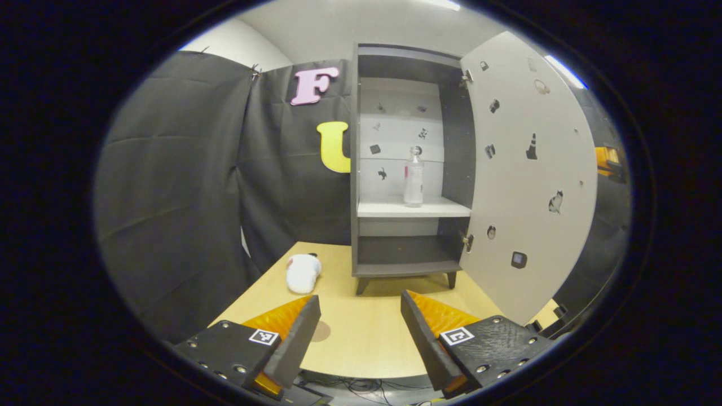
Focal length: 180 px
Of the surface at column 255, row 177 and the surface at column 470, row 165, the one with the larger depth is the surface at column 255, row 177.
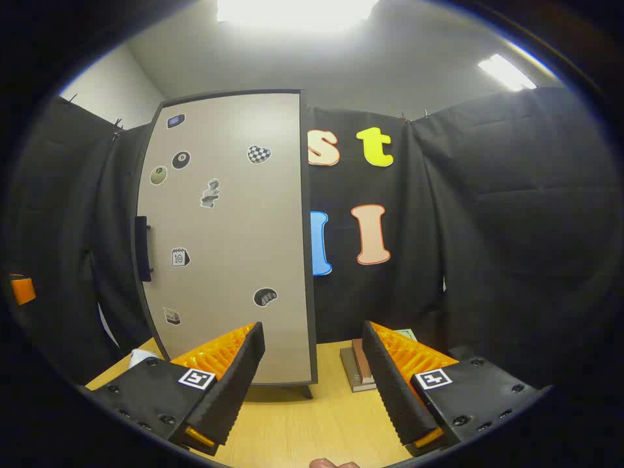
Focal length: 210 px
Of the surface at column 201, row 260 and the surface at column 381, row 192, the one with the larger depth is the surface at column 381, row 192.
